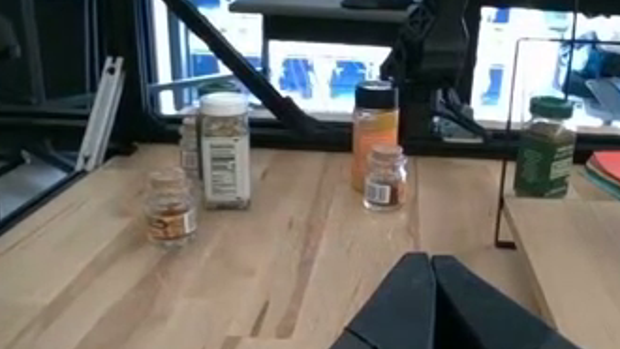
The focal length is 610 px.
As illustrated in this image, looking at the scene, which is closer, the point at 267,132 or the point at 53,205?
the point at 53,205

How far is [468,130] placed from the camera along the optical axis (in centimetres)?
77.6

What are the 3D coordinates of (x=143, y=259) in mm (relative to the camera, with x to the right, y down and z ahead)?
(-133, 69, 510)

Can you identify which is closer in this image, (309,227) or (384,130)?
(309,227)

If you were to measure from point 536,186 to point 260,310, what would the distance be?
1.042 feet

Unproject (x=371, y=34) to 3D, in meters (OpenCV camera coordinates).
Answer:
(0.107, -0.240, 1.040)

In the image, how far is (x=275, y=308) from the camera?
1.441ft

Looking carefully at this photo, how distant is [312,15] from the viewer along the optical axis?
3.491 feet

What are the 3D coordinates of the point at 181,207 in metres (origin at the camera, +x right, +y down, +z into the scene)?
(-0.108, 0.028, 0.535)

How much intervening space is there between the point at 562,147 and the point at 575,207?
11.3 cm

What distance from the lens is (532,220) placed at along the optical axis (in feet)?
1.515

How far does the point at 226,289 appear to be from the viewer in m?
0.463

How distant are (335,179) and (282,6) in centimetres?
51.0

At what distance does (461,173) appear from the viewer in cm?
69.4

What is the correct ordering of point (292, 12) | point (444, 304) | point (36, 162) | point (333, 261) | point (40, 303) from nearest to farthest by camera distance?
point (444, 304) < point (40, 303) < point (333, 261) < point (36, 162) < point (292, 12)

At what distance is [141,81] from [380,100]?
0.324 metres

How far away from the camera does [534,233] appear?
44.0cm

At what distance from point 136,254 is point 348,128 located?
354 millimetres

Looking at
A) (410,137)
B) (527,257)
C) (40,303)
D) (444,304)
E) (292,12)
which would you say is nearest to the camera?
(444,304)

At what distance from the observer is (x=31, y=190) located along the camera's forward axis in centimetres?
70.1

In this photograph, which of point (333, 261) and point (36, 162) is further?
point (36, 162)

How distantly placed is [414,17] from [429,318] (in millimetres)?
641

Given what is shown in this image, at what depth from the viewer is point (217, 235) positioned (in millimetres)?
549
